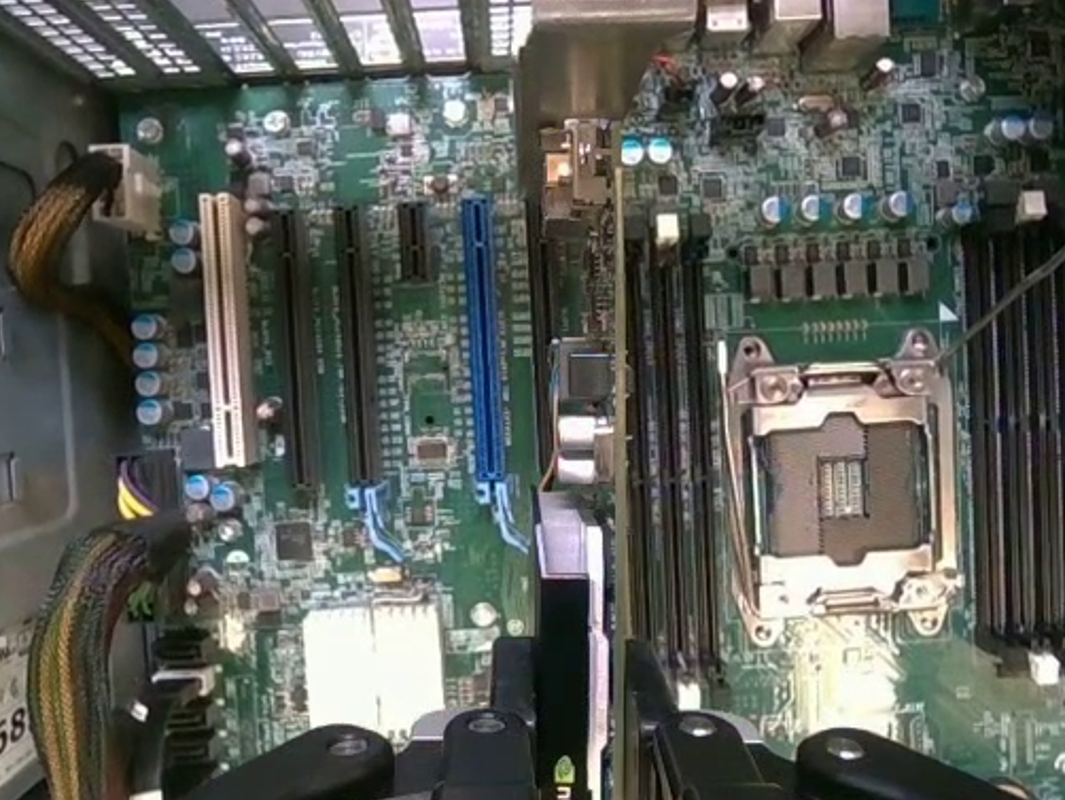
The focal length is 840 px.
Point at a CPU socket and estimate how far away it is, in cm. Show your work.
Pixel: (841, 450)
Edges: (835, 363), (850, 613)
Span in the image = sqrt((850 - 835)**2 + (613 - 363)**2) = 250 px
True span ~ 8.2 cm
Depth = focal length * true span / span in the image = 840 * 8.2 / 250 = 27.6 cm
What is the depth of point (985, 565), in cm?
27.4
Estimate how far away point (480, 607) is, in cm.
27.7
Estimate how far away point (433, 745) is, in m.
0.119
